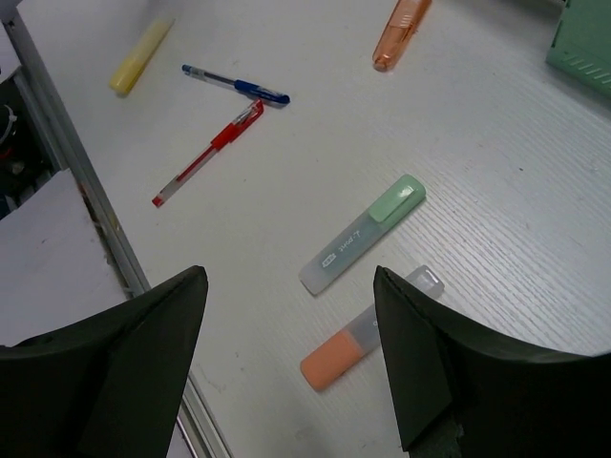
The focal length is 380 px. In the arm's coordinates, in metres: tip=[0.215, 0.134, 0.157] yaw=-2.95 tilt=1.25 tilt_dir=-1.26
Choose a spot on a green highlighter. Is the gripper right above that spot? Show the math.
Green highlighter: at (363, 234)
Where the gripper would land: (357, 317)
Gap right in the picture ≈ 0.007 m
Gap up in the picture ≈ 0.062 m
Picture right, in the arm's axes = (cos(yaw), sin(yaw)) = (cos(-2.95), sin(-2.95)) = (-0.982, -0.190)
Picture up, in the arm's axes = (-sin(yaw), cos(yaw)) = (0.190, -0.982)
Move = gap right * picture right + gap up * picture up = 0.007 * (-0.982, -0.190) + 0.062 * (0.190, -0.982) = (0.005, -0.062) m
Goal = tip + move = (0.215, 0.134) + (0.005, -0.062) = (0.220, 0.072) m
Distance to move = sqrt(0.005^2 + (-0.062)^2) = 0.062 m
Lined up (within 0.02 m)? 0.062 >= 0.02, so no
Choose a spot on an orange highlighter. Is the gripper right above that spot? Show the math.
Orange highlighter: at (368, 342)
Where the gripper would land: (357, 317)
Gap right in the picture ≈ 0.007 m
Gap up in the picture ≈ -0.018 m
Picture right, in the arm's axes = (cos(yaw), sin(yaw)) = (cos(-2.95), sin(-2.95)) = (-0.982, -0.190)
Picture up, in the arm's axes = (-sin(yaw), cos(yaw)) = (0.190, -0.982)
Move = gap right * picture right + gap up * picture up = 0.007 * (-0.982, -0.190) + (-0.018) * (0.190, -0.982) = (-0.010, 0.016) m
Goal = tip + move = (0.215, 0.134) + (-0.010, 0.016) = (0.205, 0.150) m
Distance to move = sqrt((-0.010)^2 + 0.016^2) = 0.019 m
Lined up (within 0.02 m)? 0.019 < 0.02, so yes
